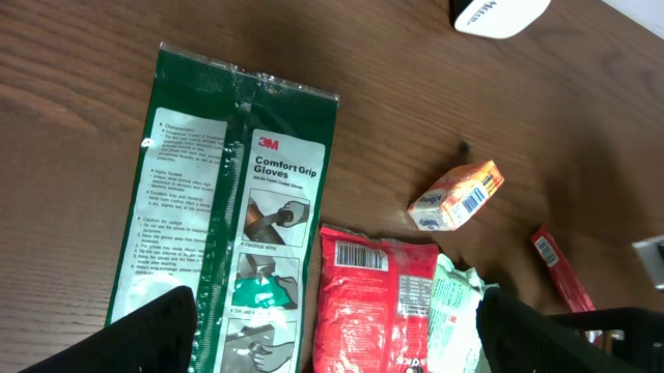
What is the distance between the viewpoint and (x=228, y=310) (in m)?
0.239

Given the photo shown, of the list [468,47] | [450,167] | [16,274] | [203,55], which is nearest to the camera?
[16,274]

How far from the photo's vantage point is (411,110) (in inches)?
13.01

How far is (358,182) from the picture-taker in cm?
30.2

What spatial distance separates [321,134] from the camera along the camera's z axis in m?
0.278

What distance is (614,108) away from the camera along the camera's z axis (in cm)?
45.5

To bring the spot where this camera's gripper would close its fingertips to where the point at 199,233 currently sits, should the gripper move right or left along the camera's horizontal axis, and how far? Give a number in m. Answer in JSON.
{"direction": "left", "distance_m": 0.094}

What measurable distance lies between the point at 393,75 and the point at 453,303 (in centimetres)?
21.8

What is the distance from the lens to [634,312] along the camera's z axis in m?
0.225

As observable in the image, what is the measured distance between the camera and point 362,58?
12.41 inches

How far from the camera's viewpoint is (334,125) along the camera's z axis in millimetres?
299

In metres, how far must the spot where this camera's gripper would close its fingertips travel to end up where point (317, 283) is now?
0.192

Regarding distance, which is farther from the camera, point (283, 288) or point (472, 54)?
point (472, 54)

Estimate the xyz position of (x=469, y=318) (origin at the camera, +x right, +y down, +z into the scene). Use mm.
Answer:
(119, 116, 296)

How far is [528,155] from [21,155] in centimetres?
45.9

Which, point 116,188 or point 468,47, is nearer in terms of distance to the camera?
point 116,188

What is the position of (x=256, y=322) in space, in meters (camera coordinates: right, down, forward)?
(-0.056, 0.098, 0.244)

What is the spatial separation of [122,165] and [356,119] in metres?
0.189

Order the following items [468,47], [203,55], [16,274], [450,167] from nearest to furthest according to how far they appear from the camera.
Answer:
1. [16,274]
2. [203,55]
3. [450,167]
4. [468,47]

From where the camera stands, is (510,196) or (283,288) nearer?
(283,288)

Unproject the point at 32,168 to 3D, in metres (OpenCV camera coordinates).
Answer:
(-0.197, -0.012, 0.217)

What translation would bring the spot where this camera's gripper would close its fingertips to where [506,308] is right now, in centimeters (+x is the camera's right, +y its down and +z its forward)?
(4.2, -0.5, -1.5)

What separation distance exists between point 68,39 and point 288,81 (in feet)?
0.512

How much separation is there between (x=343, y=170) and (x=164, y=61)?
0.527ft

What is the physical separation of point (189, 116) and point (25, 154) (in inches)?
4.10

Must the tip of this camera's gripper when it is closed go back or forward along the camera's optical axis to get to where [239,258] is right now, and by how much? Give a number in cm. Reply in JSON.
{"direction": "forward", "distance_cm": 14.8}

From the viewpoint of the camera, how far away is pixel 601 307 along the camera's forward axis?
16.14 inches
